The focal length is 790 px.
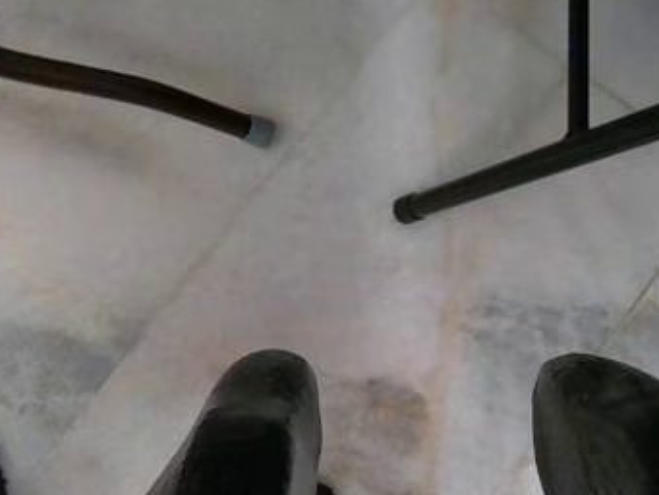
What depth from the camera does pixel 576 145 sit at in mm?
514

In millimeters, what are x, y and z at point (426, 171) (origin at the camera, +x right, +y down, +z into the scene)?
(82, -64, 681)

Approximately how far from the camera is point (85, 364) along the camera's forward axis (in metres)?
0.647

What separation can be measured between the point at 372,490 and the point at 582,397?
0.576 metres

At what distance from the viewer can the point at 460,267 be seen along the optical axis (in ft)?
2.184

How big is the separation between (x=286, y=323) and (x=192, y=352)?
0.274ft

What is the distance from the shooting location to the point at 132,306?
657 millimetres

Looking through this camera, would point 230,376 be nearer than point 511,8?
Yes

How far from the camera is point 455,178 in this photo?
68.0 cm

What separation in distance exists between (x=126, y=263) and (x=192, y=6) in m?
0.236

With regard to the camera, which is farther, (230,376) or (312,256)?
(312,256)

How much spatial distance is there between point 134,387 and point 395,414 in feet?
0.722

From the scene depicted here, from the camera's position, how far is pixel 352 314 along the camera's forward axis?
0.657 metres

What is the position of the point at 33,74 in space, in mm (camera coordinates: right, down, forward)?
(-213, -123, 569)

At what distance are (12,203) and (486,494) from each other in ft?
1.547

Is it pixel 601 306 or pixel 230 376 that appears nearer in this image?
pixel 230 376

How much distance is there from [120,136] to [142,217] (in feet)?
0.245

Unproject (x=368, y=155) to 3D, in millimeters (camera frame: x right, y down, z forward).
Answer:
(33, -77, 684)

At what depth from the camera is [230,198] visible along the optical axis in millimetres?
675

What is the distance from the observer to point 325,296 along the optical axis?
2.165 feet

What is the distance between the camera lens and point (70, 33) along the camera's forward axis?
0.702m
